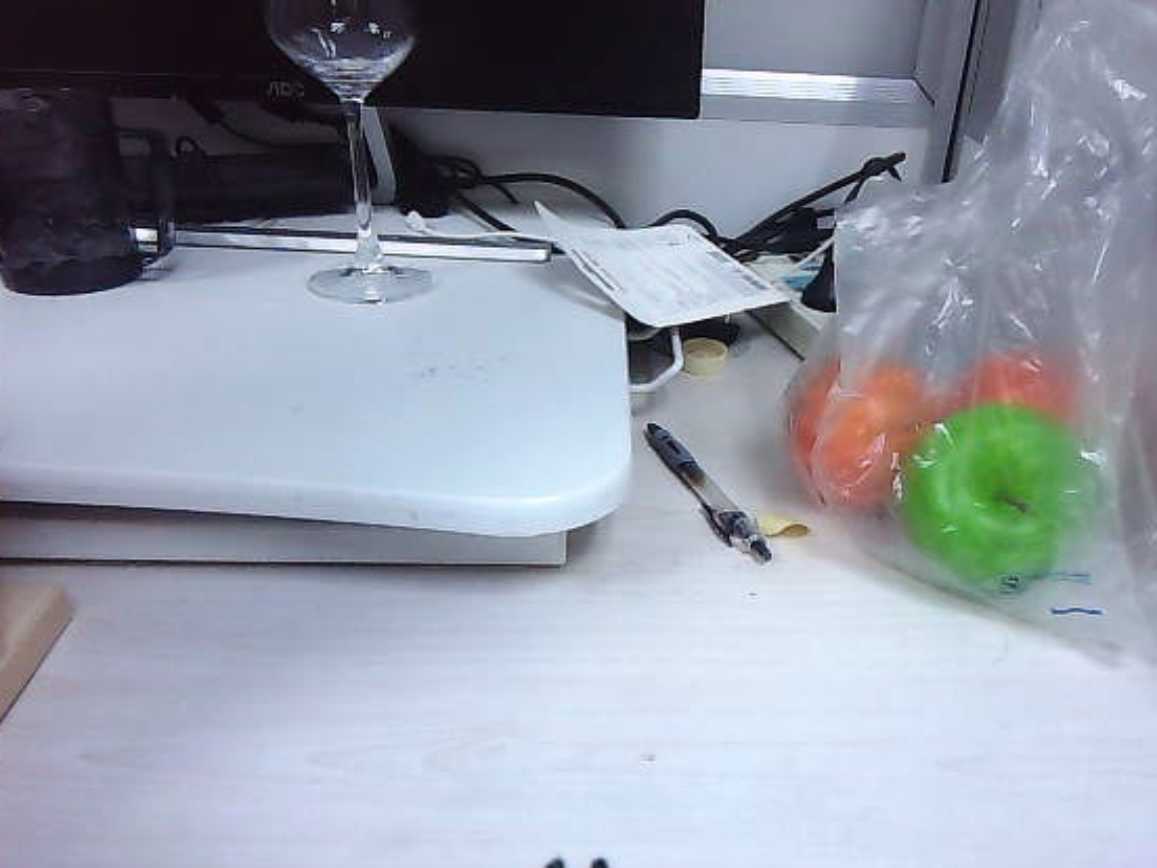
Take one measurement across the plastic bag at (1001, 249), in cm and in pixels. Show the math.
True size ≈ 22.5 cm
Endpoints: (968, 598), (1021, 49)
Size in the image = √((1021 − 968)² + (598 − 49)²) = 552 px
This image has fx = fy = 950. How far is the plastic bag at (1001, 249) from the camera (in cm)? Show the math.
Distance = focal length × true size / size in the image = 950 × 22.5 / 552 = 38.7 cm
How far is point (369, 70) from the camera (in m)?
0.504
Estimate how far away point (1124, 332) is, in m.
0.381
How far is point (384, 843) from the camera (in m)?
0.294
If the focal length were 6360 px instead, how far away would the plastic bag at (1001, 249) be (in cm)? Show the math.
Distance = focal length × true size / size in the image = 6360 × 22.5 / 552 = 259.2 cm
